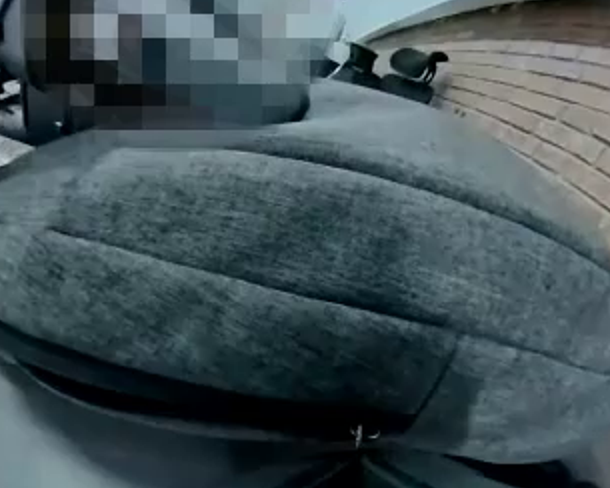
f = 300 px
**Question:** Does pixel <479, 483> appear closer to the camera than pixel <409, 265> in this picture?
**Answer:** Yes.

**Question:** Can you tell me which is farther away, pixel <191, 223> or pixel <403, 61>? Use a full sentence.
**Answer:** Of the pair pixel <191, 223> and pixel <403, 61>, the one farther out is pixel <403, 61>.

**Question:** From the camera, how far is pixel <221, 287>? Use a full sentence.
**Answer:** The distance from the camera to pixel <221, 287> is 9.2cm.

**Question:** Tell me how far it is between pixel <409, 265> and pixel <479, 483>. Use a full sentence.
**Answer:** In the real scene, pixel <409, 265> and pixel <479, 483> are separated by 7.1cm, point to point.

